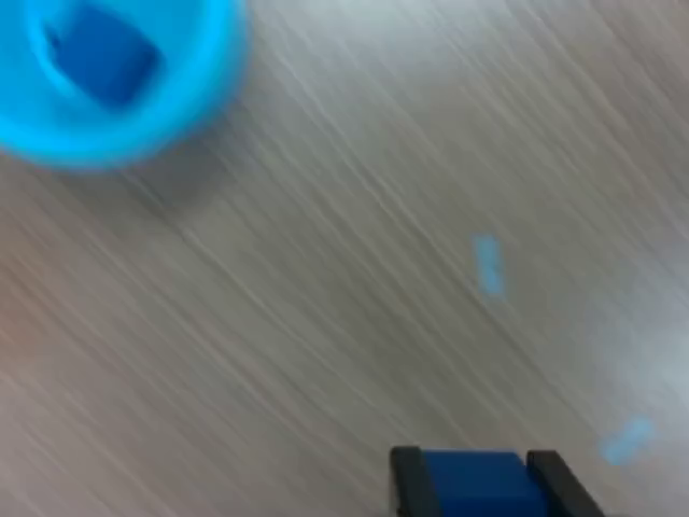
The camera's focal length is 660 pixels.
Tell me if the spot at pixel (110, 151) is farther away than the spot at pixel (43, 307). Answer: No
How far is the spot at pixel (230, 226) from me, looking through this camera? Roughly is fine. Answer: 11 inches
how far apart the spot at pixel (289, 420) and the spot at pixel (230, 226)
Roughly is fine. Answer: 3 inches
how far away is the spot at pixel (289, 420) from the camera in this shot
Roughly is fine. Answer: 11 inches
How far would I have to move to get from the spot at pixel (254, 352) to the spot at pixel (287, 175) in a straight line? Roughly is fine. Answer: 3 inches
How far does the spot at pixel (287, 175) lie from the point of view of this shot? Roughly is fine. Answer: 10 inches
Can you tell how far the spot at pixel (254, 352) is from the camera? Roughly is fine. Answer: 11 inches
